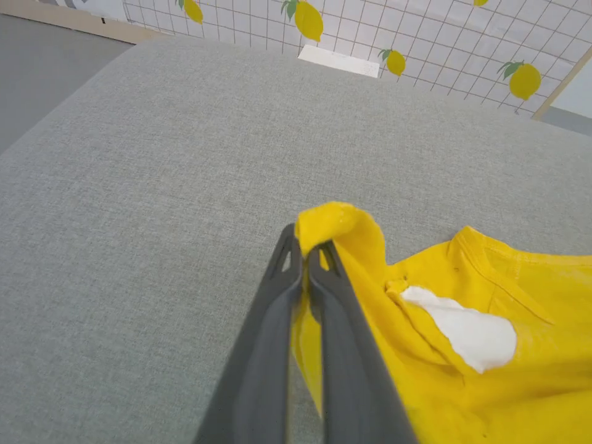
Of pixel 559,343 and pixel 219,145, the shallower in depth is pixel 559,343.
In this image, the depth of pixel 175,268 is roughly 20.0 cm.
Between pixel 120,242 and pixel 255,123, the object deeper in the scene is pixel 255,123.
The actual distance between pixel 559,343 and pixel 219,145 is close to 28.3 cm.
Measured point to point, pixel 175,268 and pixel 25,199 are 13.7 cm apart.
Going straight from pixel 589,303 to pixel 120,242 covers 33.8 cm.
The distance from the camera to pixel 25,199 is 22.2 cm.
